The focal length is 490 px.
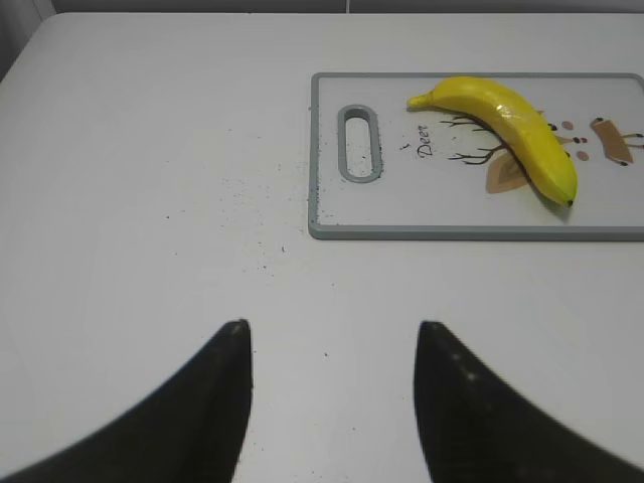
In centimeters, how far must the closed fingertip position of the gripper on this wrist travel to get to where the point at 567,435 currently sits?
5.7

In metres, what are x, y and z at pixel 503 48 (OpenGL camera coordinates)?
(0.209, 0.209, -0.581)

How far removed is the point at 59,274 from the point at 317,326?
214 millimetres

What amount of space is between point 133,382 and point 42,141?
298 mm

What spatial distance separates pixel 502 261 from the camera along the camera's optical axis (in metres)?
0.396

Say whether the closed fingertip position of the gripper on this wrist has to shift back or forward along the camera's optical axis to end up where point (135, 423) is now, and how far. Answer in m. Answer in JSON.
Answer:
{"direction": "back", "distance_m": 0.045}

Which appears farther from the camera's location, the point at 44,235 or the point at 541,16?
the point at 541,16

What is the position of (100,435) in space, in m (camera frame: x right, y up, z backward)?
(-0.032, -0.030, -0.072)

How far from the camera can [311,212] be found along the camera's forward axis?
0.430 meters

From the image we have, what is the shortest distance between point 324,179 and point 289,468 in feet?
0.805

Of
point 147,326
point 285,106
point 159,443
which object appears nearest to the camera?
point 159,443

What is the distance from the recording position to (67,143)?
503mm

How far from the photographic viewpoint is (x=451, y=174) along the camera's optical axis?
0.454m

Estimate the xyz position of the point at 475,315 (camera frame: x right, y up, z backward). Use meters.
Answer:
(0.112, -0.065, -0.367)

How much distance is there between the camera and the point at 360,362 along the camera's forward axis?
346 millimetres

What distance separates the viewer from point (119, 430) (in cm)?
7.3

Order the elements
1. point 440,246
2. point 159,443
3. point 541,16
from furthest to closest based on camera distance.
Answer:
point 541,16 → point 440,246 → point 159,443

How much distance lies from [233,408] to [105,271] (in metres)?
0.341

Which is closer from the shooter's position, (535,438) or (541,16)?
(535,438)

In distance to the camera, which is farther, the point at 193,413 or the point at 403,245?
the point at 403,245

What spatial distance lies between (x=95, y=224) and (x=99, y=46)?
29.6 cm

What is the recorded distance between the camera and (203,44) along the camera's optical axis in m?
0.611

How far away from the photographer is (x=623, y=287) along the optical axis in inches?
14.88

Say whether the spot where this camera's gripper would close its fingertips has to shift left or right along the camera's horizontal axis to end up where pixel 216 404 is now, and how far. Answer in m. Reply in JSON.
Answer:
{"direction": "left", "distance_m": 0.021}

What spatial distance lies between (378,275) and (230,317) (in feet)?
0.391

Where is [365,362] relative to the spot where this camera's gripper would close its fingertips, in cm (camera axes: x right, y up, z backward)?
(2.7, -6.2, -22.6)

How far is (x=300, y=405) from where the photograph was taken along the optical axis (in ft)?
1.079
